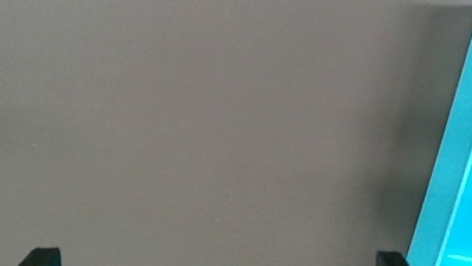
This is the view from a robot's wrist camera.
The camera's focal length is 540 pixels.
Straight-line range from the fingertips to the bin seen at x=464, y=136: 36.8 cm.
